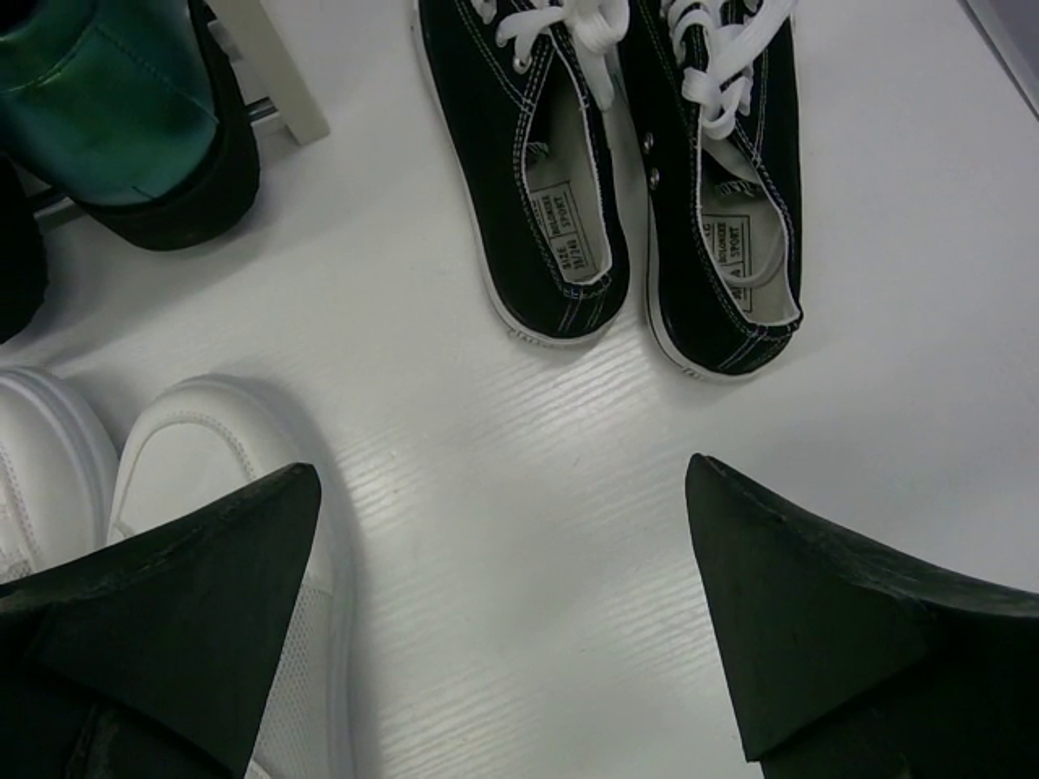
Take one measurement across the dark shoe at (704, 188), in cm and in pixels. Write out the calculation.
Real size ~ 6.0 cm
Edges: (652, 191), (800, 184)
Size in pixels = sqrt((800 - 652)**2 + (191 - 184)**2) = 148 px
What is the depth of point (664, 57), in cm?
26.6
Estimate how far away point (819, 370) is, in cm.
29.9
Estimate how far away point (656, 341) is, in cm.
30.2
